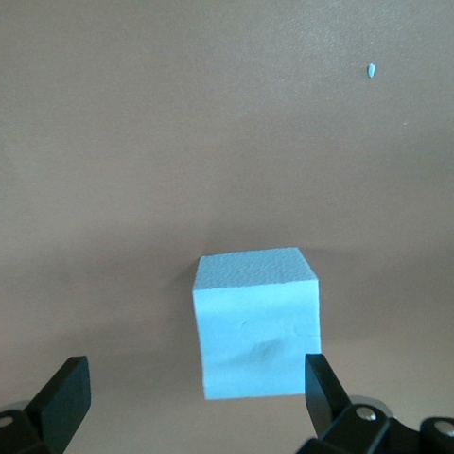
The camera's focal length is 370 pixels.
Which way is the light blue block at column 255, row 297 from the gripper, left or right?
Right.
Along the tool's pointing axis, how far past the tip is the light blue block at column 255, row 297?
0.5 in.
Would the jaws have to travel up or down in the wrist-cam image to be aimed directly at the light blue block at column 255, row 297?
Up.
